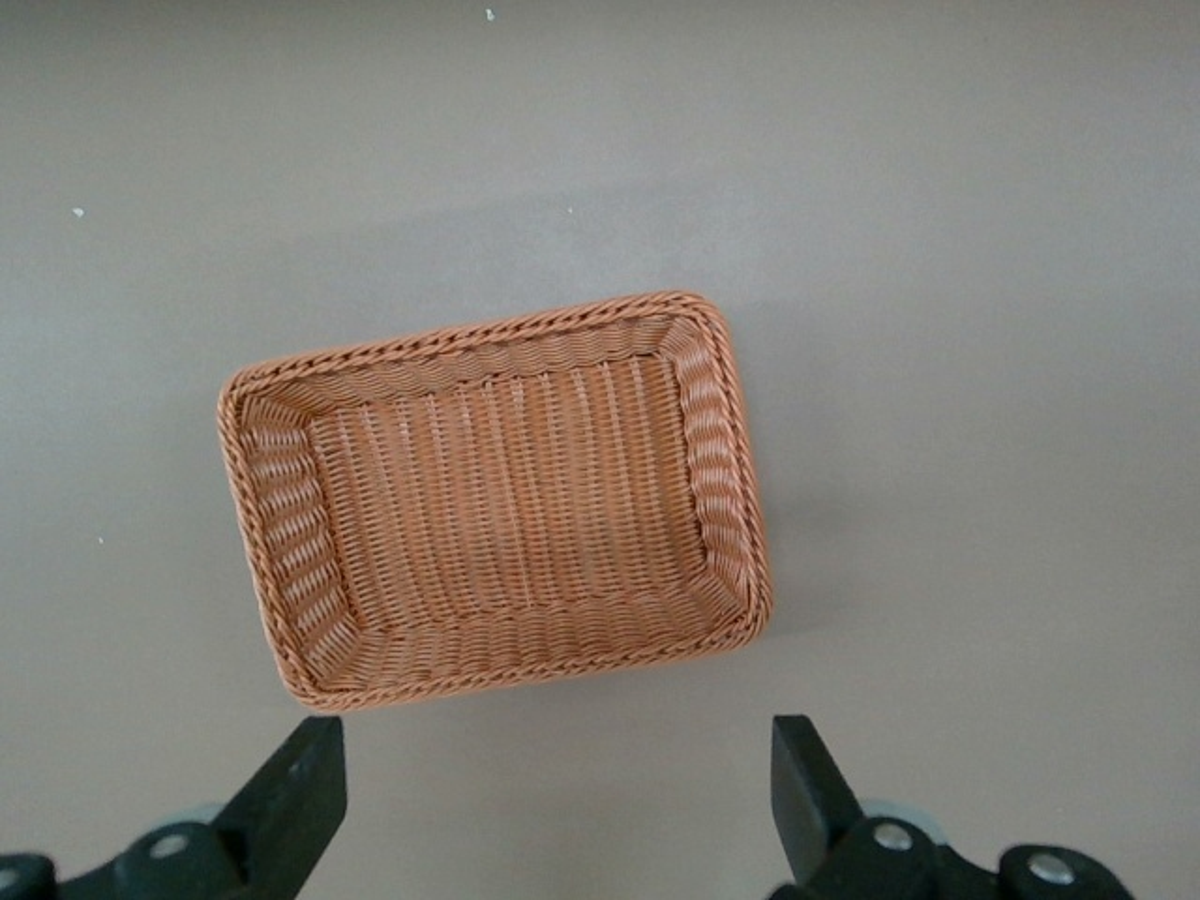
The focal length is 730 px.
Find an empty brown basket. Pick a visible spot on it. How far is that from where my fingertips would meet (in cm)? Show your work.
Where the fingertips would meet: pixel (560, 732), depth: about 16.4 cm
Empty brown basket: pixel (722, 452), depth: about 49.0 cm
Forward = object depth - fingertip depth = 49.0 - 16.4 = 32.6 cm
Right of the fingertips: about 8.9 cm
Down from the fingertips: about -6.6 cm
Straight-line distance = sqrt(forward^2 + right^2 + down^2) = sqrt(32.6^2 + 8.9^2 + (-6.6)^2) = 34.4 cm
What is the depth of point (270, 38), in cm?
51.0
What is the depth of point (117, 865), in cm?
10.0
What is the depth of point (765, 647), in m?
0.556
